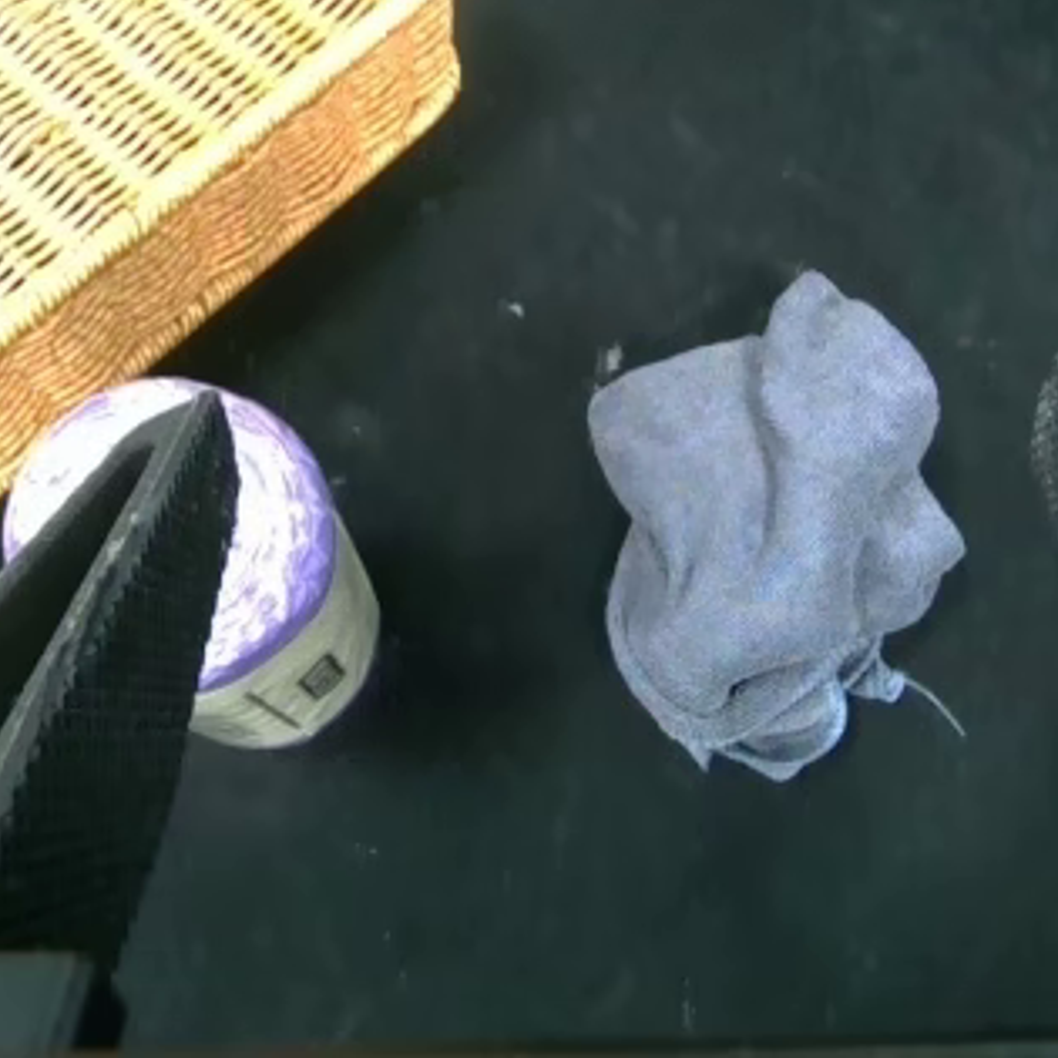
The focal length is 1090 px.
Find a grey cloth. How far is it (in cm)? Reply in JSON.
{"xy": [794, 549], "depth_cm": 26.6}
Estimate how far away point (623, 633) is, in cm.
28.9
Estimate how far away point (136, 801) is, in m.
0.090
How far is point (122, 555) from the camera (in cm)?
9.1
